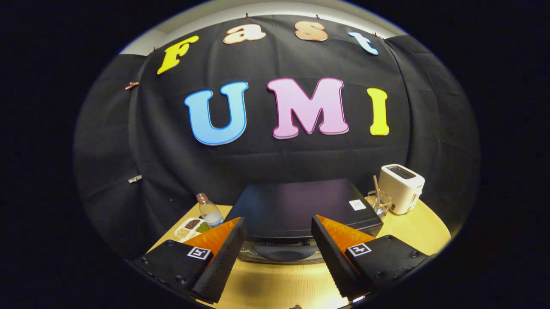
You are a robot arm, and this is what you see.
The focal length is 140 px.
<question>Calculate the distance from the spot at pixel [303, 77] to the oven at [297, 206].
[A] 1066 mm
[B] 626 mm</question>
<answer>[B]</answer>
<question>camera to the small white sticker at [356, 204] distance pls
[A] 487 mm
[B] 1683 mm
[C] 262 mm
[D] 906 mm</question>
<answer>[C]</answer>
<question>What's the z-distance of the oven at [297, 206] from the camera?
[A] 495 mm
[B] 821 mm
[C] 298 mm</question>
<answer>[C]</answer>
